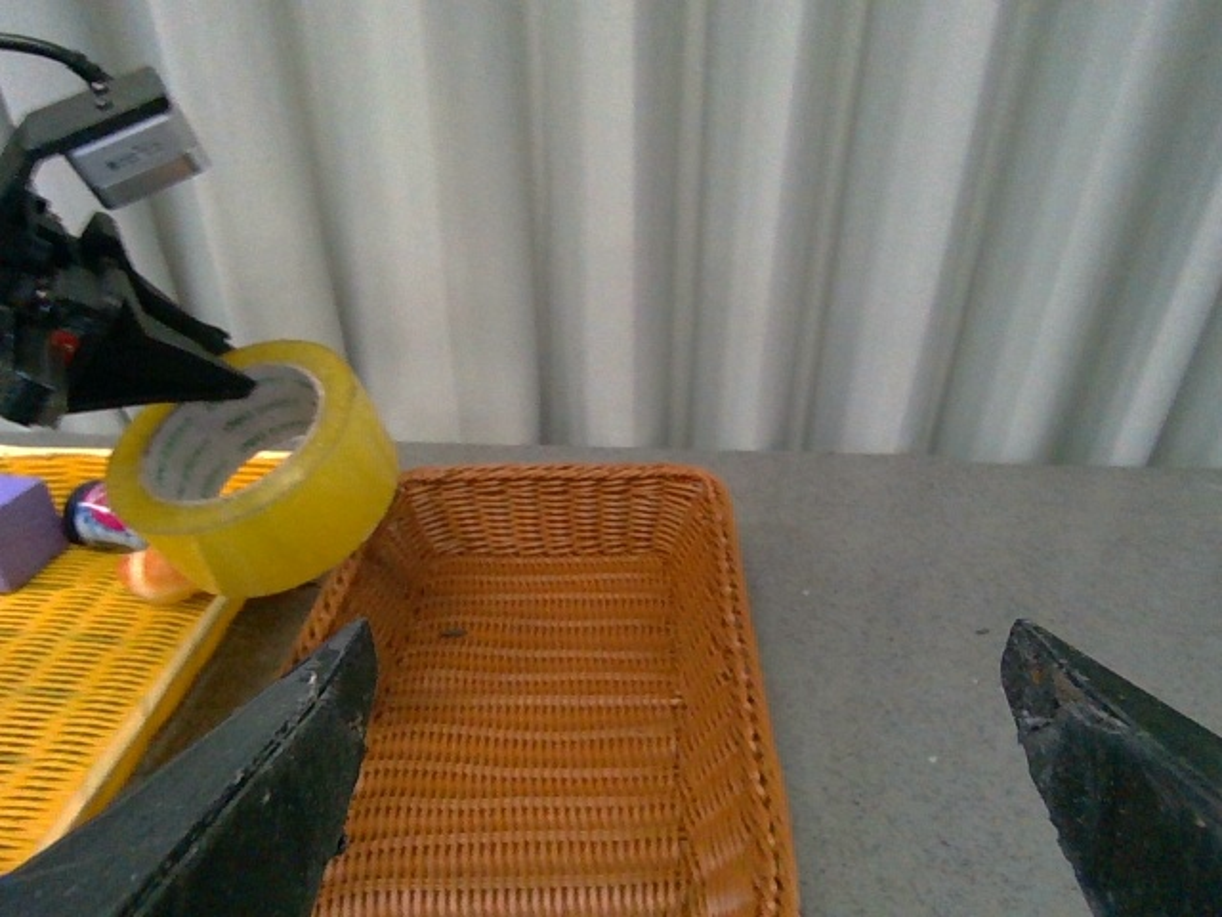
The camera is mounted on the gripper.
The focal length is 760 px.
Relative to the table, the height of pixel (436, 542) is 2.3 cm.
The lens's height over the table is 34.3 cm.
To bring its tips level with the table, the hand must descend 27.4 cm.
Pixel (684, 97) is 30.3 cm above the table.
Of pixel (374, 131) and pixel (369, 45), pixel (369, 45) is higher.
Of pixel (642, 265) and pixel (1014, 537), pixel (1014, 537) is lower.
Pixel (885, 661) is 0.0 cm above the table.
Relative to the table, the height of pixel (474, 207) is 22.4 cm.
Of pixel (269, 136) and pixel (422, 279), pixel (422, 279) is lower.
